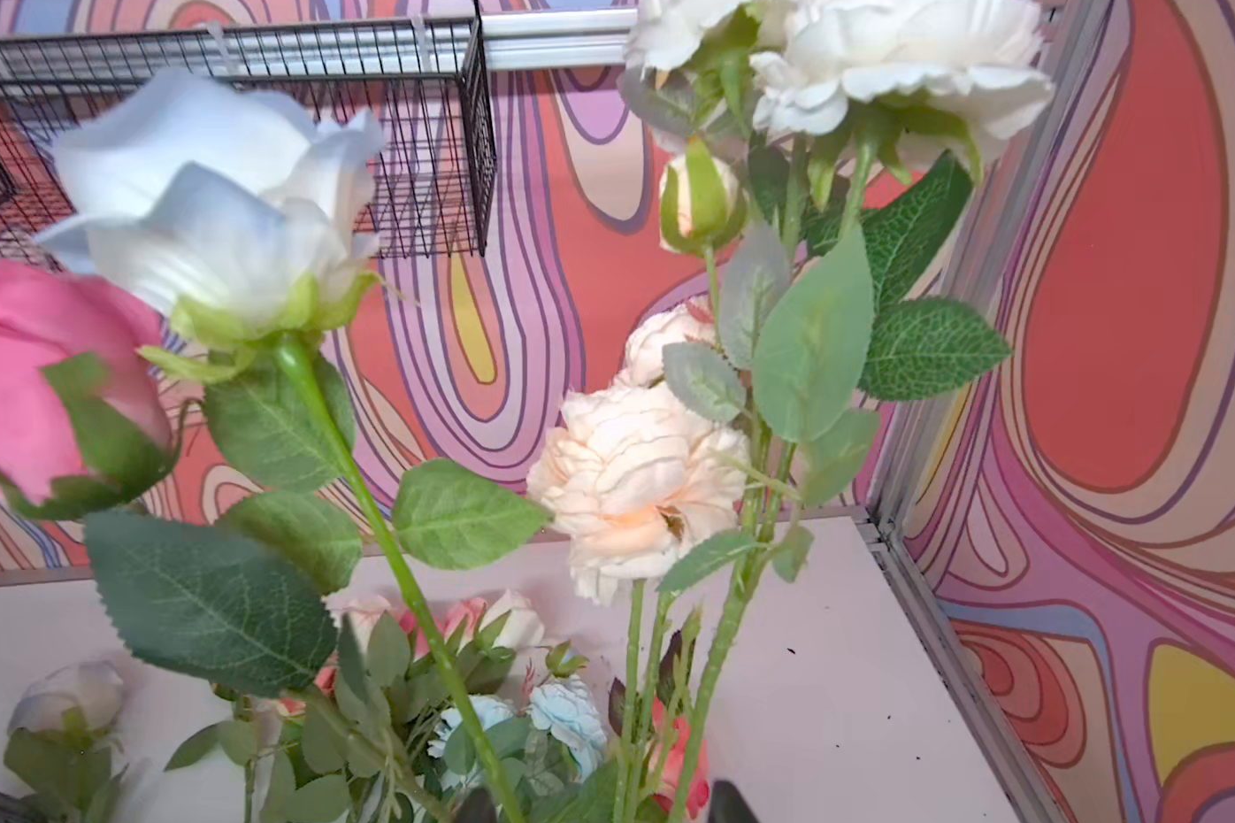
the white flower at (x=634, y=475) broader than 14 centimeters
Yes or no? no
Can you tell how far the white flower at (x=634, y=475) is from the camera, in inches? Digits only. 6.7
